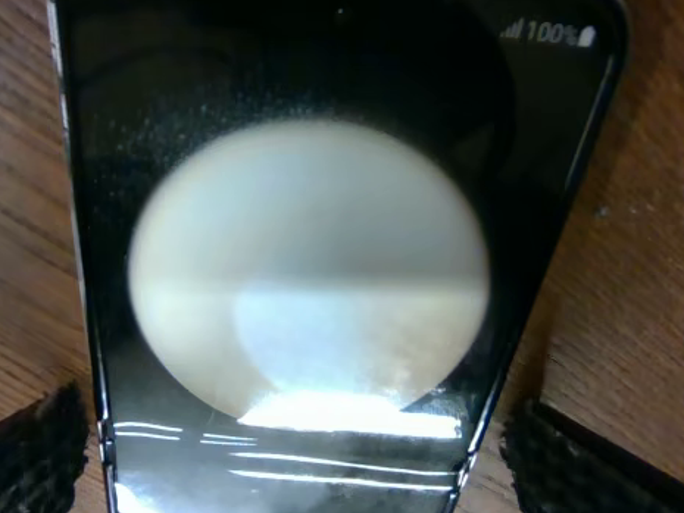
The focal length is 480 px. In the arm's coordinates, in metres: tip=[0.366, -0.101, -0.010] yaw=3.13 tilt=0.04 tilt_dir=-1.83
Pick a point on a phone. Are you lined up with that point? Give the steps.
Phone: at (474, 71)
Going straight down, the gripper lands at: (302, 423)
Error right in the picture ≈ 0.023 m
Error up in the picture ≈ 0.066 m
Picture right, in the arm's axes = (cos(yaw), sin(yaw)) = (cos(3.13), sin(3.13)) = (-1.000, 0.012)
Picture up, in the arm's axes = (-sin(yaw), cos(yaw)) = (-0.012, -1.000)
Move = error right × picture right + error up × picture up = 0.023 × (-1.000, 0.012) + 0.066 × (-0.012, -1.000) = (-0.024, -0.066) m
Target = tip + move = (0.366, -0.101) + (-0.024, -0.066) = (0.342, -0.167) m
Length of the move = √((-0.024)² + (-0.066)²) = 0.070 m
Lined up (within 0.02 m)? 0.070 ≥ 0.02, so no
